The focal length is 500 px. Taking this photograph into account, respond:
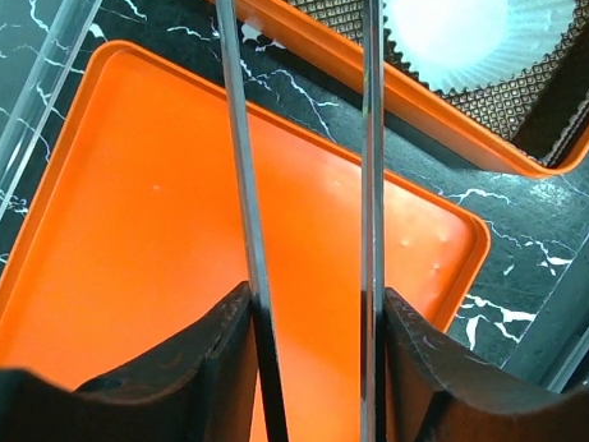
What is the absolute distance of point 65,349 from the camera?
0.839 feet

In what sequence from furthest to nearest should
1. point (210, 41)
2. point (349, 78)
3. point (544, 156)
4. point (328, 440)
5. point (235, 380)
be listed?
1. point (328, 440)
2. point (210, 41)
3. point (349, 78)
4. point (544, 156)
5. point (235, 380)

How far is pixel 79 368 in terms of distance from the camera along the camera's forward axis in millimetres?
257

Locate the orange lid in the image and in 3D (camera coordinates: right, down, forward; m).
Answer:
[110,243], at (-0.089, 0.011, 0.247)

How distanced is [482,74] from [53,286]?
0.223 metres

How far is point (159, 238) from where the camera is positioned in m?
0.246

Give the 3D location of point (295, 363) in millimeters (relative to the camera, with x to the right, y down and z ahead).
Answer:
(1, 73, 254)

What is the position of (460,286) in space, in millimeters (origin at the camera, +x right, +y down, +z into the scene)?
(82, 32, 240)

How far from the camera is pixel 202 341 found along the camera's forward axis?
3.88 inches

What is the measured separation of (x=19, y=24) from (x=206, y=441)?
225mm

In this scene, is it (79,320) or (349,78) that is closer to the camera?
(349,78)

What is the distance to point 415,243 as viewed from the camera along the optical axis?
244mm

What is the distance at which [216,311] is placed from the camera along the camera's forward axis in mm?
120

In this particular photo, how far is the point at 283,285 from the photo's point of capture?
9.76 inches

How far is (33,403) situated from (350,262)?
0.692ft

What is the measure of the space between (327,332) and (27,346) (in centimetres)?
15.1

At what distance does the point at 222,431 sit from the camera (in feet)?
0.327

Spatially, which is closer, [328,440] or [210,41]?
[210,41]
